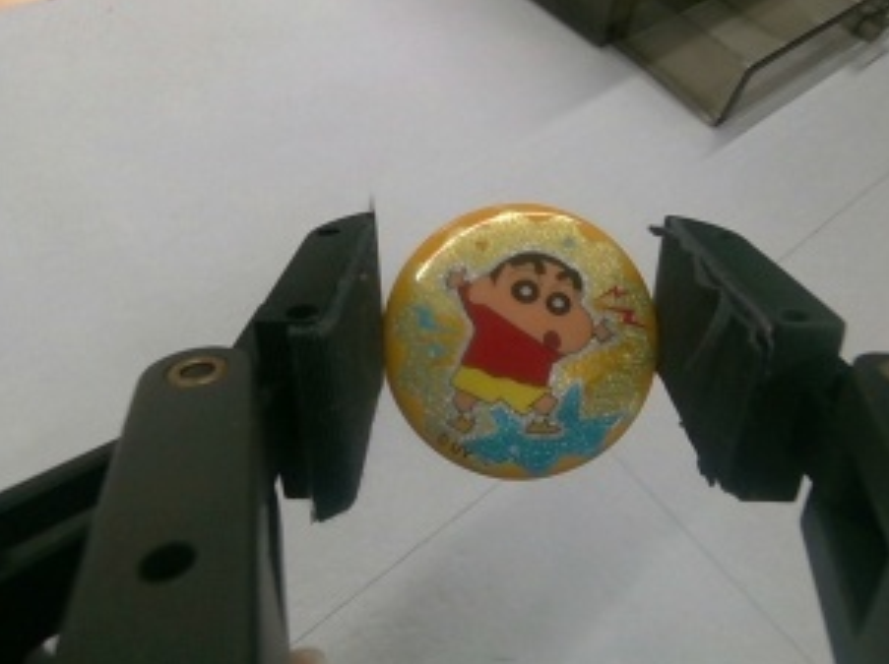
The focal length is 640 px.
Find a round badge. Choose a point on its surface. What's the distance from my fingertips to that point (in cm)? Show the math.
Where the fingertips would meet: at (504, 300), depth ≈ 10.8 cm
Round badge: at (521, 329), depth ≈ 9.2 cm
Forward = object depth − fingertip depth = 9.2 − 10.8 = -1.6 cm
Right of the fingertips ≈ 0.2 cm
Down from the fingertips ≈ 0.5 cm
Straight-line distance = √(forward² + right² + down²) = √((-1.6)² + 0.2² + 0.5²) = 1.7 cm
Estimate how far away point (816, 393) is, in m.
0.076
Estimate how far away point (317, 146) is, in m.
0.252
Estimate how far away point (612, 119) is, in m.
0.276
